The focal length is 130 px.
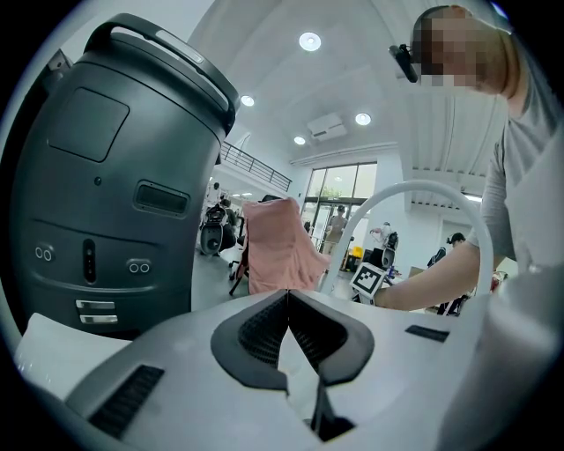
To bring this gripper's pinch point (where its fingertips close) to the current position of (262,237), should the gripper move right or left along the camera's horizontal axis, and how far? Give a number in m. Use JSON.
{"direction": "left", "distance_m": 0.142}

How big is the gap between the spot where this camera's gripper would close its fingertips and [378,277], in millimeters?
267

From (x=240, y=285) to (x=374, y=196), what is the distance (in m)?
1.348

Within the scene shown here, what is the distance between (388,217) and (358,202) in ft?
4.417

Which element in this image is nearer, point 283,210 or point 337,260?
point 337,260

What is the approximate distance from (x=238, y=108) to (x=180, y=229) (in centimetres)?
36.0

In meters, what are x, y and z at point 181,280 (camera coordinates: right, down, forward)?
(-0.294, 0.159, 0.308)

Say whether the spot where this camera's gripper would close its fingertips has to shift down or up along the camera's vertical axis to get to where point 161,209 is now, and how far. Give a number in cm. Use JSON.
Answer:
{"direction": "up", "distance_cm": 8.8}

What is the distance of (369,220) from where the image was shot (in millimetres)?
4084

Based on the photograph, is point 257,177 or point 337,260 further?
point 257,177

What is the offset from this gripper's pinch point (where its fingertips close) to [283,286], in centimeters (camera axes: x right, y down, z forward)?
(-1.4, 30.1, 61.4)

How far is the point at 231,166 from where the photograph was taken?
16.779ft

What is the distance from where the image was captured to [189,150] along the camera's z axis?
0.249m

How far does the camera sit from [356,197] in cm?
483.5

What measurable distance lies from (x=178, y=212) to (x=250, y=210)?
0.552 m

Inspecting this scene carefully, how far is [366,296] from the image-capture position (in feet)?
0.841

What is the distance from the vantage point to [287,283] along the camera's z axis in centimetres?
75.5

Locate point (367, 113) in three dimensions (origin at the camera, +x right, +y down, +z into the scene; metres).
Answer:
(2.617, -3.519, 3.028)

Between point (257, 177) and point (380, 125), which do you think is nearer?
point (380, 125)

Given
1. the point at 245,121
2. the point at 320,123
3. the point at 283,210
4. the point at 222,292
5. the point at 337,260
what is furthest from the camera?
the point at 245,121

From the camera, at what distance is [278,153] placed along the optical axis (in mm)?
6122

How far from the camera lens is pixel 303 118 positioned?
4.245 metres

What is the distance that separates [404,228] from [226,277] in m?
4.719

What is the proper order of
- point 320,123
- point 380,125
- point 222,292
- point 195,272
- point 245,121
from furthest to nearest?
point 245,121 > point 320,123 > point 380,125 > point 195,272 > point 222,292

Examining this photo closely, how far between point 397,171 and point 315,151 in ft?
11.633

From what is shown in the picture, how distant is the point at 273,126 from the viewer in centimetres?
511.7

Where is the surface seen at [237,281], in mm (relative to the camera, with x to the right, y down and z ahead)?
(-378, 456, 995)
